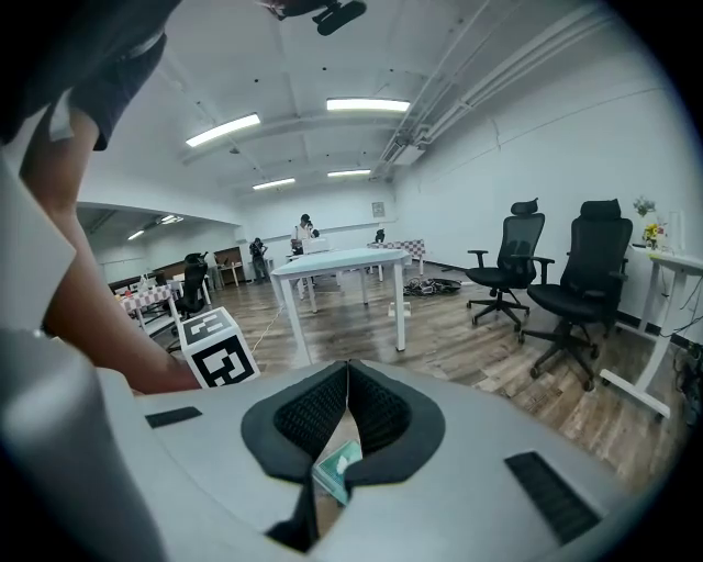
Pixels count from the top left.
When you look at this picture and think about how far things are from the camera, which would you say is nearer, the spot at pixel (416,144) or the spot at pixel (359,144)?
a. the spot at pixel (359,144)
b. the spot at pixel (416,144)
b.

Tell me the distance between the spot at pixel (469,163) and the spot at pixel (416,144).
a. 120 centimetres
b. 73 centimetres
a.

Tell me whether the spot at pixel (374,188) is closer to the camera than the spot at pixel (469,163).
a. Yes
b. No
b.

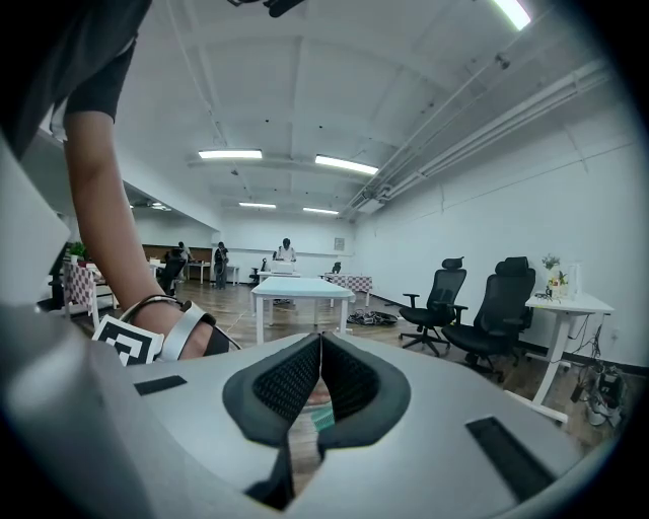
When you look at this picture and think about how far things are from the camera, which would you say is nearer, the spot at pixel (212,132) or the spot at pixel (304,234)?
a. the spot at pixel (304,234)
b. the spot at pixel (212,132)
b.

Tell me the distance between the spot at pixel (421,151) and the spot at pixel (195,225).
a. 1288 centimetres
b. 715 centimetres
b.

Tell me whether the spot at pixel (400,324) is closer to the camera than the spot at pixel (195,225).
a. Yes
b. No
a.

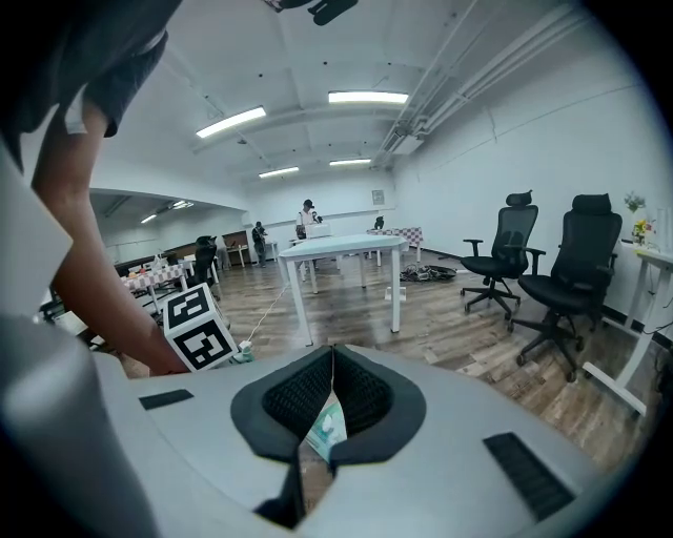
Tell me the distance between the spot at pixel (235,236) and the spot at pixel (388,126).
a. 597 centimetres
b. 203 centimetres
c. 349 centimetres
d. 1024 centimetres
a.

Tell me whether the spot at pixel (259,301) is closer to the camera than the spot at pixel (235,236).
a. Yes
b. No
a.

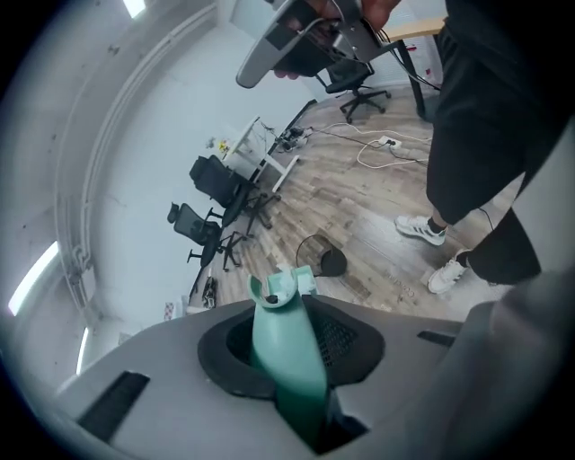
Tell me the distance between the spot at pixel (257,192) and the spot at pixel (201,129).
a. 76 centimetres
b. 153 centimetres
b.

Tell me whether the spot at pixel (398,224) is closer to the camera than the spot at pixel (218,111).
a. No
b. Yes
b.

